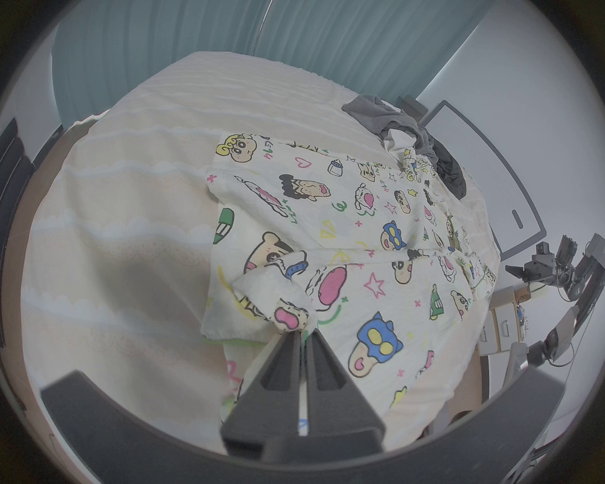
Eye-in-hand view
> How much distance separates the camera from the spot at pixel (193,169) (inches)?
5.4 in.
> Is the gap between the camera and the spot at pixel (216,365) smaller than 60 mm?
No.
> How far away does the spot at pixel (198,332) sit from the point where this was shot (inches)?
3.3 in.
